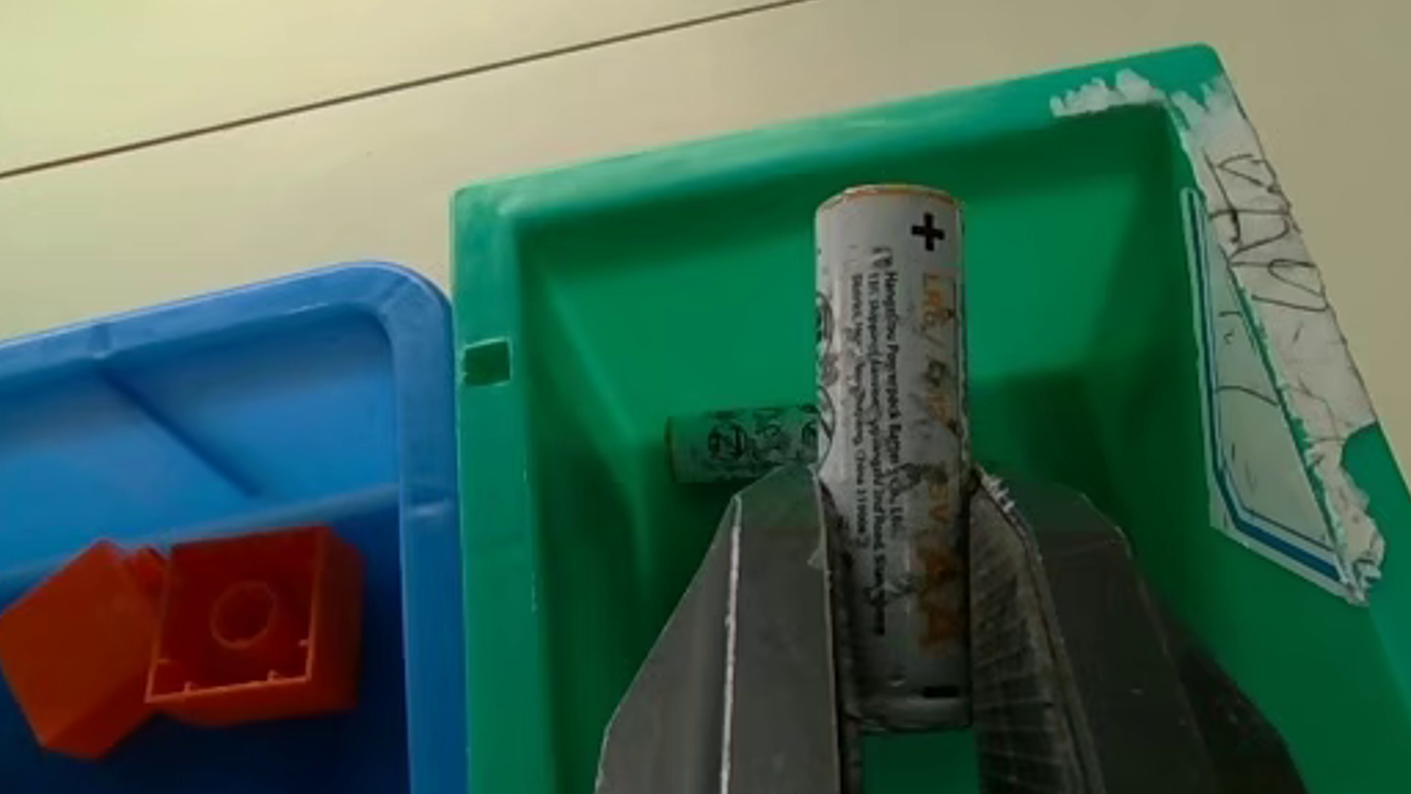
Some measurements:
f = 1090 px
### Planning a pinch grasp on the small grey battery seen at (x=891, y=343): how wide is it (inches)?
0.5

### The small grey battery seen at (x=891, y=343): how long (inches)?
1.9

